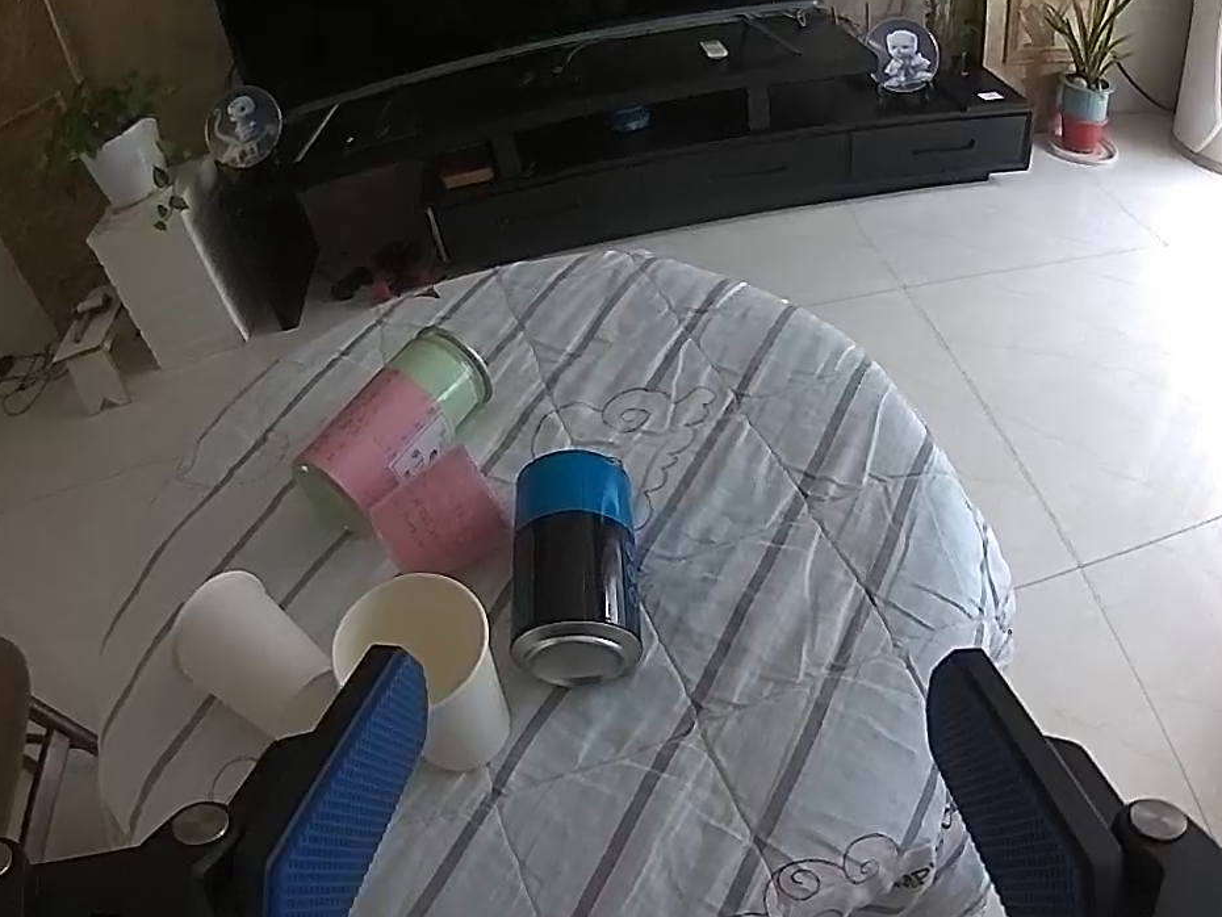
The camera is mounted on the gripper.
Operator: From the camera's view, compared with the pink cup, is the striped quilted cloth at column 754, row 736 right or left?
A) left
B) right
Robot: B
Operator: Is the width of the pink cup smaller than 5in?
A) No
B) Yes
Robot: B
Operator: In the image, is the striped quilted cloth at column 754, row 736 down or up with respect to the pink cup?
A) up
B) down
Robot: B
